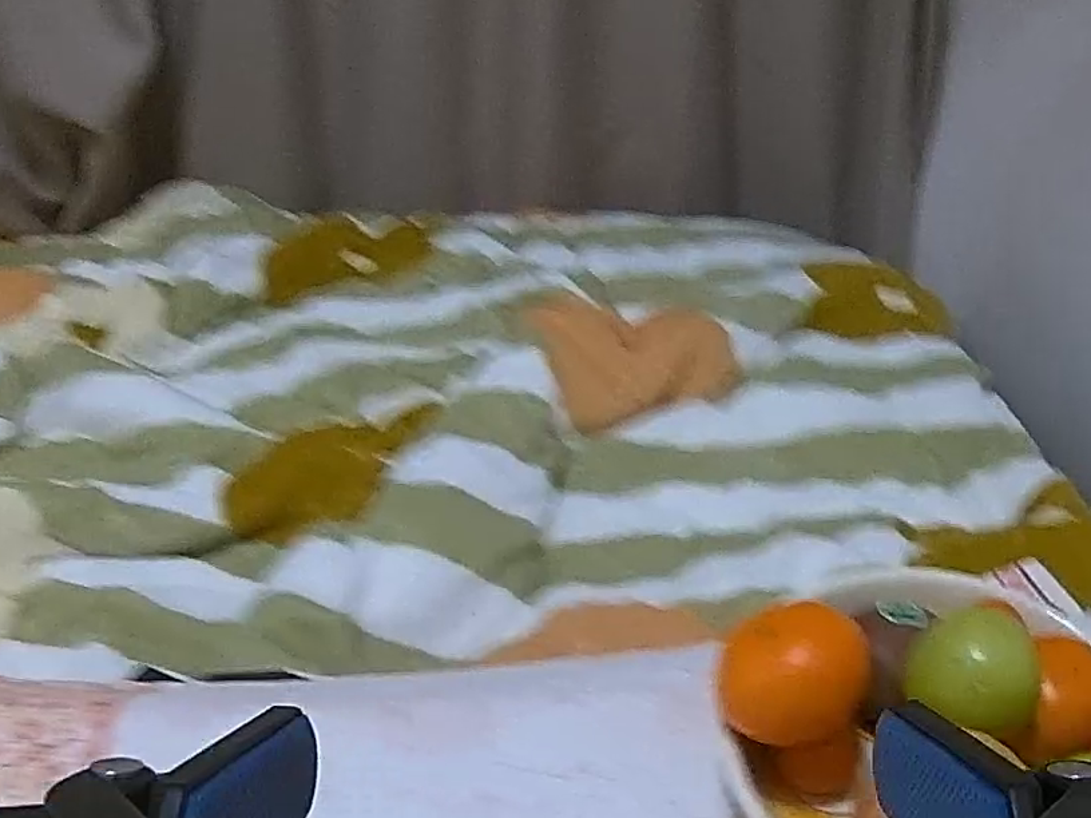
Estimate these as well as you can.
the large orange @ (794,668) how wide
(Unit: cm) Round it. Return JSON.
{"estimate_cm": 6}

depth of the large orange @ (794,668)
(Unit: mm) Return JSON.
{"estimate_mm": 352}

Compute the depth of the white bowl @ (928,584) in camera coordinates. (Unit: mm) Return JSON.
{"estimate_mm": 448}

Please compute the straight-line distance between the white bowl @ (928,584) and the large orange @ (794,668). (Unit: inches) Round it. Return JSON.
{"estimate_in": 5}

